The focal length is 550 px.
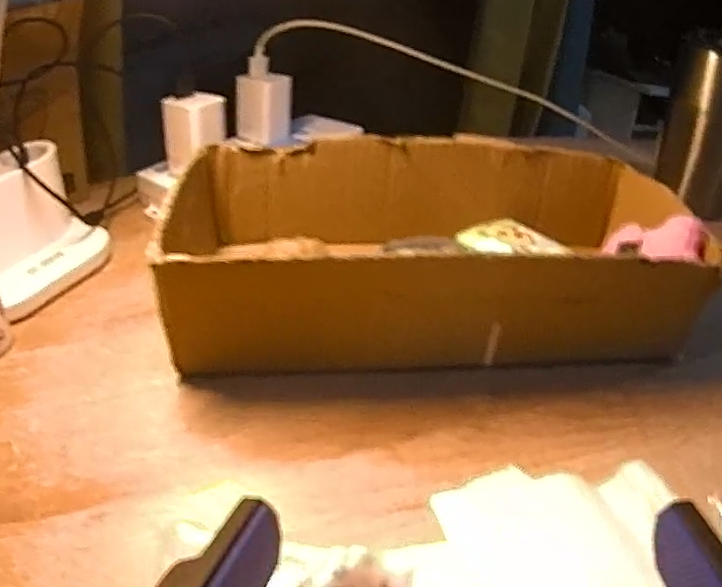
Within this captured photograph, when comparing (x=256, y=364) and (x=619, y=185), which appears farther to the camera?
(x=619, y=185)

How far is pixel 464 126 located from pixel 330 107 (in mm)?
268

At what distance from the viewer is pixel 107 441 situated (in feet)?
0.69

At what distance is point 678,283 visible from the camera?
0.718ft

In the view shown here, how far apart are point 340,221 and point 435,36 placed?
73.3 cm

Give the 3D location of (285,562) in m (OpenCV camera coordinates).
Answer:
(-0.024, 0.074, 0.138)

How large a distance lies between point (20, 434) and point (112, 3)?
0.40m

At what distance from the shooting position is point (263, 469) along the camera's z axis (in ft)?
0.67

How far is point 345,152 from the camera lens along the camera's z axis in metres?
0.31

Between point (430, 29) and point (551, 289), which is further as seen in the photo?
point (430, 29)

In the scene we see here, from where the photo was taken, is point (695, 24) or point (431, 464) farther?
point (695, 24)

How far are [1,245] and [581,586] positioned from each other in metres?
0.36

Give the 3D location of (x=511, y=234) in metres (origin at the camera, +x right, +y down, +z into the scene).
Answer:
(0.084, -0.035, 0.299)

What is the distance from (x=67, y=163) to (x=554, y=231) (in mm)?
379

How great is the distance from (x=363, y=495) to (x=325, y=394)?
5.6 cm

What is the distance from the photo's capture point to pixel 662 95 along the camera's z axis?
1.07 m

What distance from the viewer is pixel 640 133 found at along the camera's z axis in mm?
1147

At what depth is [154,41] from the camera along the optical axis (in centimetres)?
62.0

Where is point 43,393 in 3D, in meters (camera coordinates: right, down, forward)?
(-0.160, 0.043, 0.234)

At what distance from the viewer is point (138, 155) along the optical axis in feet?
2.12

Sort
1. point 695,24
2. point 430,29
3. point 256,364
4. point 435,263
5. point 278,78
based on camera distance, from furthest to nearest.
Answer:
point 695,24 → point 430,29 → point 278,78 → point 256,364 → point 435,263

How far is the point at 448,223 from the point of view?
33.5 cm

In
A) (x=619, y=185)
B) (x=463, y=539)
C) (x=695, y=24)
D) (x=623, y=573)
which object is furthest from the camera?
(x=695, y=24)
